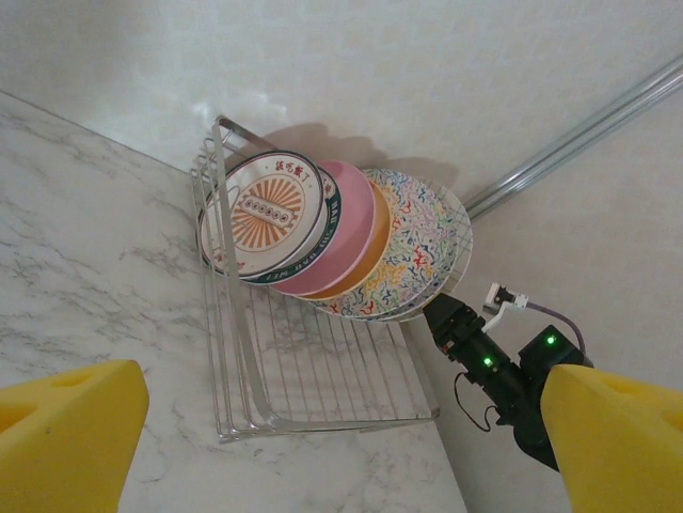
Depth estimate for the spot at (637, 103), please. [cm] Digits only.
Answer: 71.0
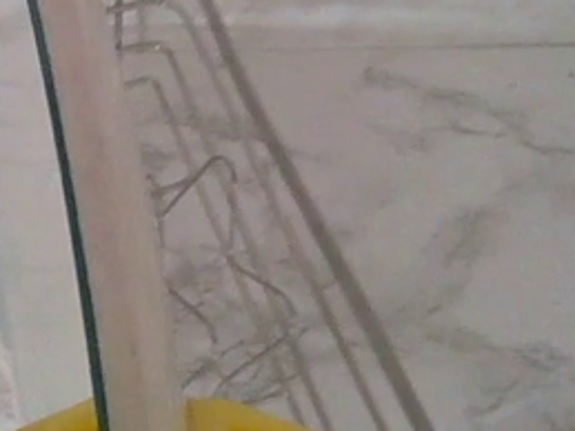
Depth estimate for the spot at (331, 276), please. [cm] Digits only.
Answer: 45.8
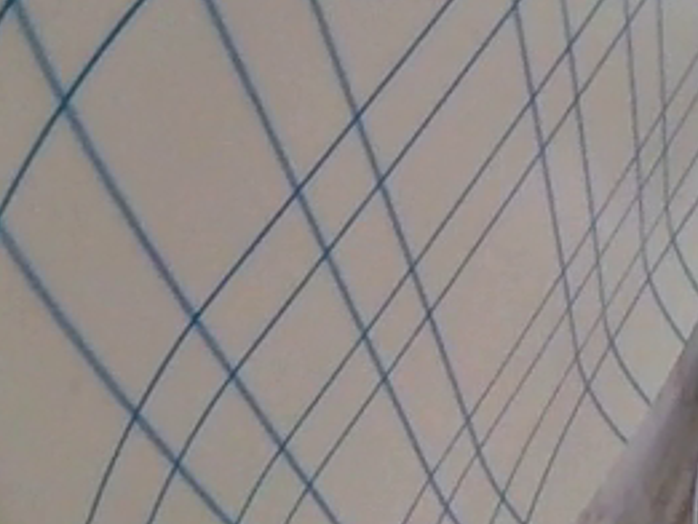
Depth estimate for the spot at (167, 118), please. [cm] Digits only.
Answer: 10.4
